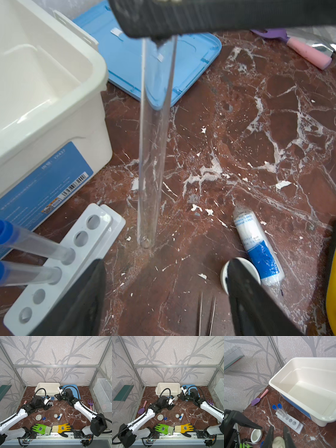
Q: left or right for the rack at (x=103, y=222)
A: left
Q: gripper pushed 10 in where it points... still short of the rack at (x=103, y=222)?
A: Nope
